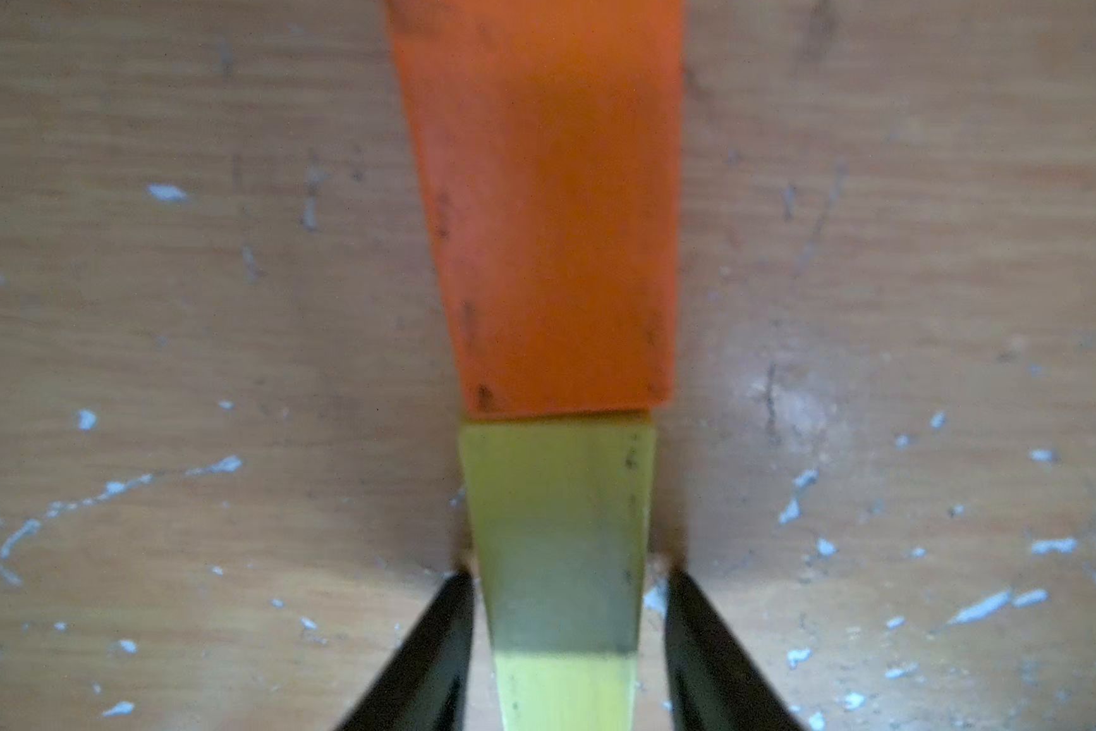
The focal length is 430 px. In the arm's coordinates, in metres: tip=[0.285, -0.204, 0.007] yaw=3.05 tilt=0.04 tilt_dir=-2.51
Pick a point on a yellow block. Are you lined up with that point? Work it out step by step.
Yellow block: at (560, 473)
Spot straight below the gripper: (561, 597)
Gap right in the picture ≈ -0.001 m
Gap up in the picture ≈ 0.041 m
Picture right, in the arm's axes = (cos(yaw), sin(yaw)) = (cos(3.05), sin(3.05)) = (-0.996, 0.091)
Picture up, in the arm's axes = (-sin(yaw), cos(yaw)) = (-0.091, -0.996)
Move = gap right × picture right + gap up × picture up = -0.001 × (-0.996, 0.091) + 0.041 × (-0.091, -0.996) = (-0.003, -0.041) m
Target = tip + move = (0.285, -0.204) + (-0.003, -0.041) = (0.282, -0.245) m
Length of the move = √((-0.003)² + (-0.041)²) = 0.041 m
Lined up (within 0.02 m)? 0.041 ≥ 0.02, so no
